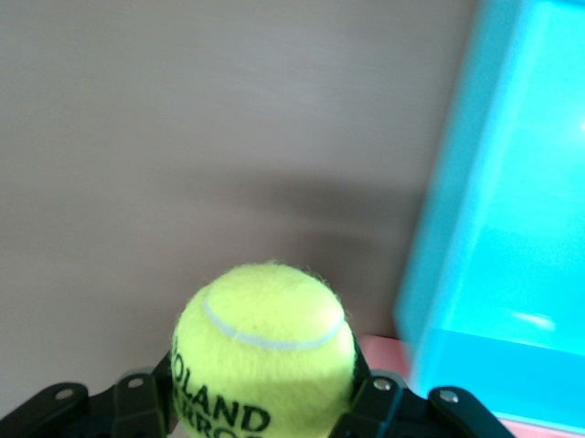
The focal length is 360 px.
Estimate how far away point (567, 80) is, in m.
0.288
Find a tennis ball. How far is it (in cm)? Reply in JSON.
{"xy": [262, 353], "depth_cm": 10.9}
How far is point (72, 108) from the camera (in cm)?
30.8
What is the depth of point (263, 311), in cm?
11.8
